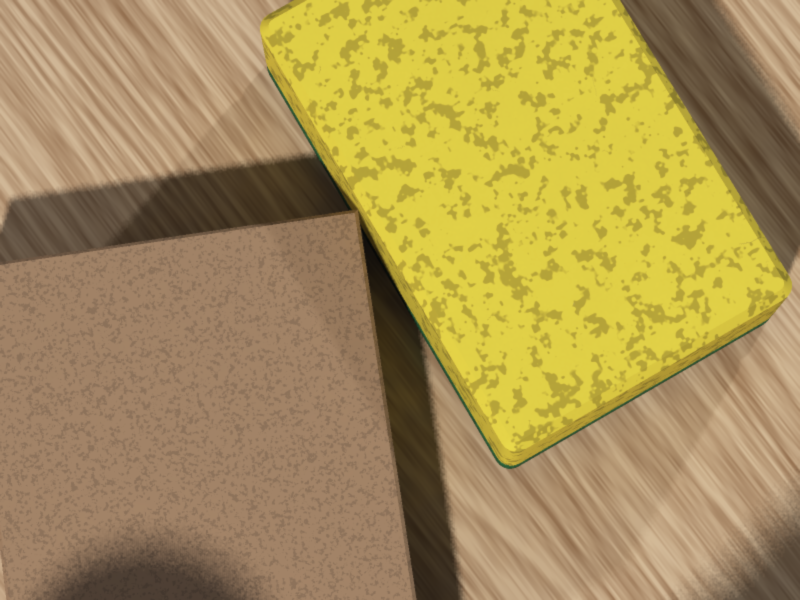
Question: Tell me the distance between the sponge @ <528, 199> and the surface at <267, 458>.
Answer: ~3.1 in

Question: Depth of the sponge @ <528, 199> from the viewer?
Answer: ~22.8 in

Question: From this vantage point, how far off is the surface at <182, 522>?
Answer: ~22.8 in

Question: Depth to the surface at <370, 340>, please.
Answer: ~23.1 in

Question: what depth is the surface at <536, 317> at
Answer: ~22.6 in

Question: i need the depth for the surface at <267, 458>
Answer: ~22.9 in

